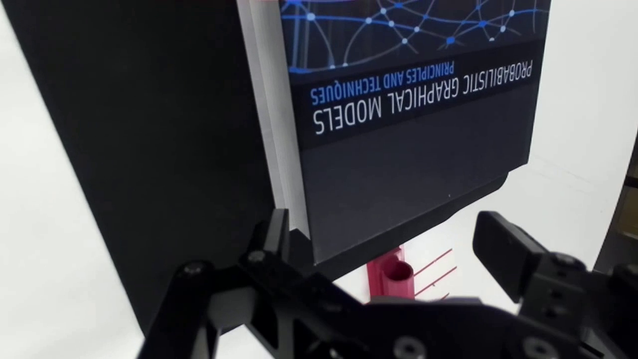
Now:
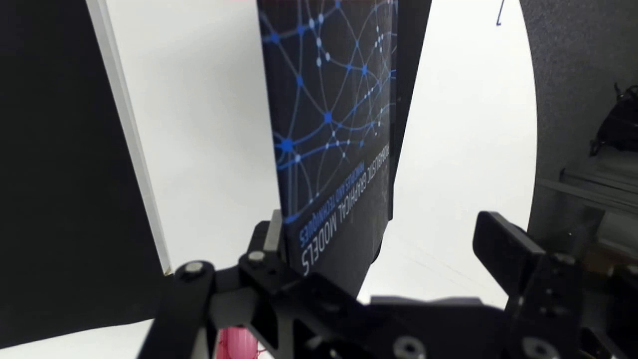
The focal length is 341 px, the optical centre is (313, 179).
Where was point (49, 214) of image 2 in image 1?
[202, 205]
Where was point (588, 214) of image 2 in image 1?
out of view
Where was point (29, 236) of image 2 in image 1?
[188, 233]
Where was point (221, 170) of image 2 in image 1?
hidden
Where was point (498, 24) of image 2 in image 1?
out of view
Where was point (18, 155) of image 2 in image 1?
[158, 144]
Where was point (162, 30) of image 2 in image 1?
out of view
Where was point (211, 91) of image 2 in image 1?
hidden
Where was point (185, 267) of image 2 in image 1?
on the gripper
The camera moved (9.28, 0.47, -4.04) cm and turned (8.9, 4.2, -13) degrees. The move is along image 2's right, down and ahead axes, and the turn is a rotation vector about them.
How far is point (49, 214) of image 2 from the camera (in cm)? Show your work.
In image 1: (202, 205)
Lens distortion: small
Without the rotation = (202, 205) rotated by (-8.9, -4.2, 13) degrees = (162, 230)
Disparity in x = 162 − 49 = 113 px
Pixels from centre = 162 − 313 = -151 px
Depth = (focal length × move right − pixels from centre × move ahead) ÷ disparity = (341 × 9.28 − (-151) × (-4.04)) ÷ 113 = (3164.48 − 610.04) ÷ 113 = 2554.44 ÷ 113 = 22.6 cm
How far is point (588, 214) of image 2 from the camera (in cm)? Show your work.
In image 1: out of view, so can't triangulate
Depth by eye ≈ 288.1 cm
